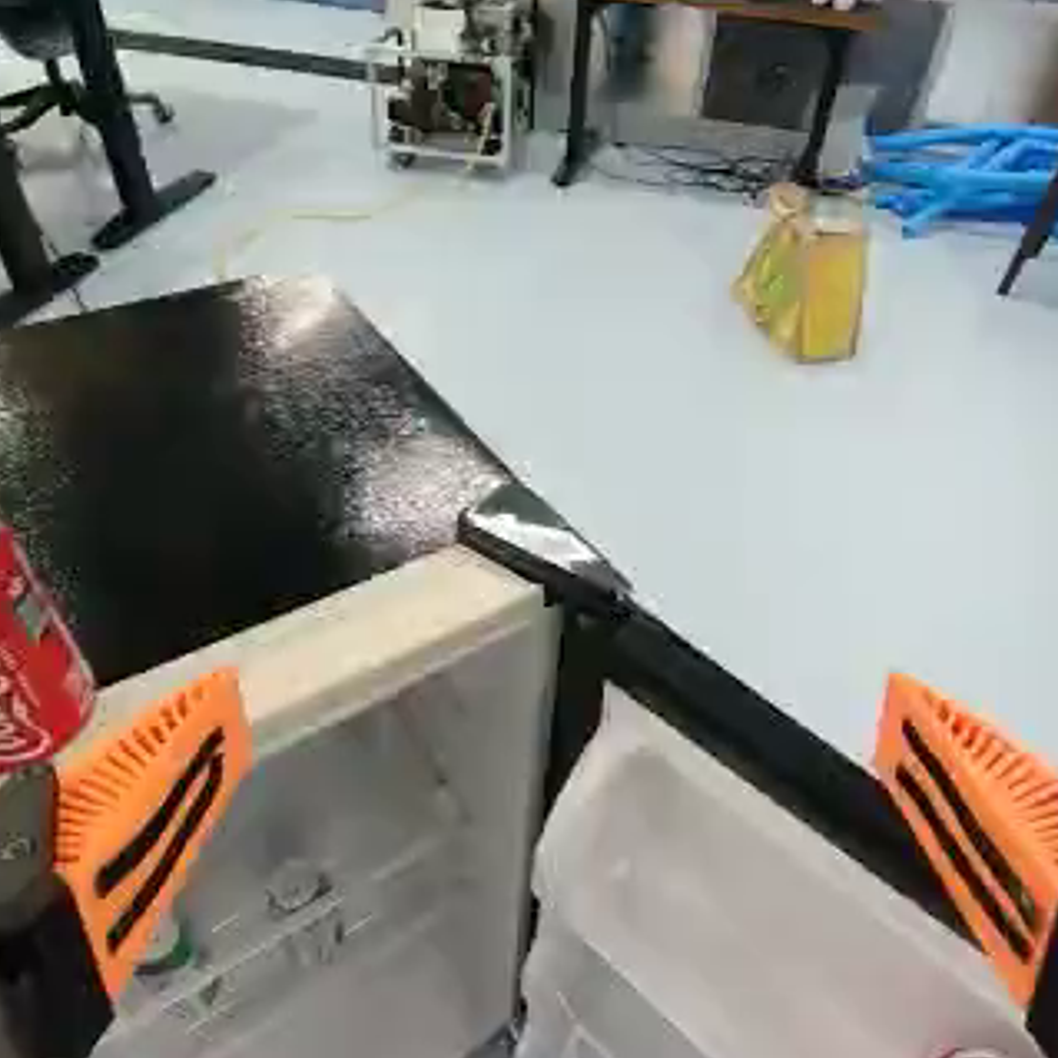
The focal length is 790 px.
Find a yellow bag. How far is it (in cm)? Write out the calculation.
Pixel: (800, 286)
Edges: (783, 347), (828, 222)
Apparent size = √((828 - 783)² + (347 - 222)²) = 133 px
Actual size ≈ 32.8 cm
Distance from the camera = focal length · actual size / apparent size = 790 · 32.8 / 133 = 194.8 cm
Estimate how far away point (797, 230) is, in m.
2.091
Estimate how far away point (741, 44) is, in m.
2.946
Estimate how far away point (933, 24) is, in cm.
291.9
